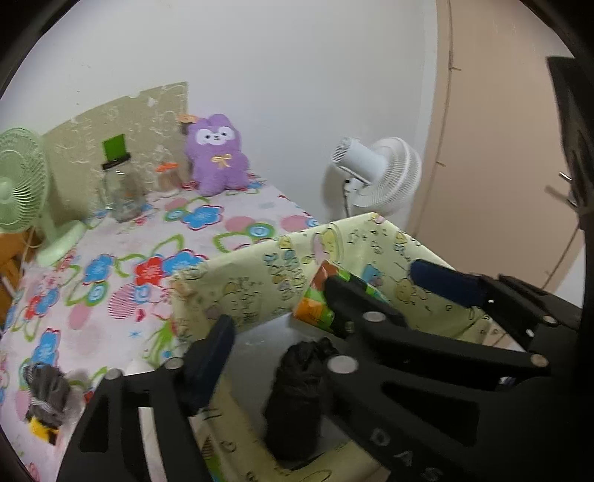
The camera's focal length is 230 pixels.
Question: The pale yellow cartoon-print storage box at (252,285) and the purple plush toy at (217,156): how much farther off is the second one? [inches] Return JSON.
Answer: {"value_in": 10.7}

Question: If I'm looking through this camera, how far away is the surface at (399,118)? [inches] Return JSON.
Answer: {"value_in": 31.5}

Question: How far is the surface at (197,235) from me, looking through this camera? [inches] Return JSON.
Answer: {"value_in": 13.9}

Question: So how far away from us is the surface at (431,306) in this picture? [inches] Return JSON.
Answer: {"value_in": 7.1}

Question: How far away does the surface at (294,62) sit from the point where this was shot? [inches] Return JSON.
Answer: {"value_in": 19.3}

